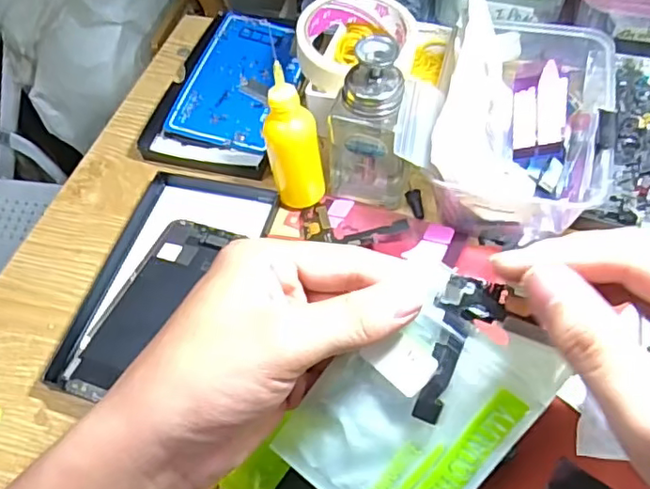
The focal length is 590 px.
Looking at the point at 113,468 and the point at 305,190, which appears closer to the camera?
the point at 113,468

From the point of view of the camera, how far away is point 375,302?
0.25 m

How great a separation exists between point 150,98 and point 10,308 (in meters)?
0.22

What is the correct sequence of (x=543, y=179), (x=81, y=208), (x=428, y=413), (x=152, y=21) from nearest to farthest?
1. (x=428, y=413)
2. (x=543, y=179)
3. (x=81, y=208)
4. (x=152, y=21)

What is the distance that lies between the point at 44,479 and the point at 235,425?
69 millimetres

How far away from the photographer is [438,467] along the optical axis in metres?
0.26

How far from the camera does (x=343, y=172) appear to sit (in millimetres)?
441

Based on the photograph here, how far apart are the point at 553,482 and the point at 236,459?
0.576ft

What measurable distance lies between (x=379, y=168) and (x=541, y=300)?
0.22 m

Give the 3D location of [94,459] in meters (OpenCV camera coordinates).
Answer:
(-0.082, 0.076, 0.208)

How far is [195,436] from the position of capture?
21.4 cm

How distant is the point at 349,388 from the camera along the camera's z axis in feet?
0.87

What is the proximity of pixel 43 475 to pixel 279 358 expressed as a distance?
93 millimetres

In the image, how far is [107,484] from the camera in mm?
210

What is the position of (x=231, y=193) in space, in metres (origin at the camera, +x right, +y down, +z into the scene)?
(-0.070, -0.039, 0.444)

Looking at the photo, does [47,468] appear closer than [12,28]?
Yes

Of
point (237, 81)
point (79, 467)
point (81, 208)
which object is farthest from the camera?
point (237, 81)

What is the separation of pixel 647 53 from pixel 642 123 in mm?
91

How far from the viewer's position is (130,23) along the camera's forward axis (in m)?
0.69

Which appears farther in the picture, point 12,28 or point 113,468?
point 12,28

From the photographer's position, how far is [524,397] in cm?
25.1

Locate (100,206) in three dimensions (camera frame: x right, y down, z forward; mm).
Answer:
(-171, -29, 448)

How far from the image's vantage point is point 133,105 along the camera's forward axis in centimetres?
51.5
